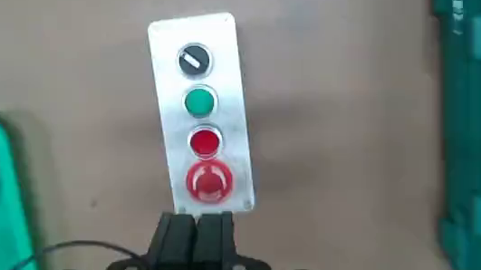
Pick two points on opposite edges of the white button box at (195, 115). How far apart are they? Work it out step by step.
True size ≈ 7.0 cm
Edges: (161, 120), (245, 110)
Apparent size = √((245 - 161)² + (120 - 110)²) = 85 px
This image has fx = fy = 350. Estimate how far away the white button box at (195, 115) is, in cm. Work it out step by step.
Distance from the camera = focal length × true size / apparent size = 350 × 7.0 / 85 = 28.8 cm
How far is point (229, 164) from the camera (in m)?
0.30
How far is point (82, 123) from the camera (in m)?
0.37
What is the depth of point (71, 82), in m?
0.36
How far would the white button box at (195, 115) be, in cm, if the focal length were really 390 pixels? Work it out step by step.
Distance from the camera = focal length × true size / apparent size = 390 × 7.0 / 85 = 32.1 cm
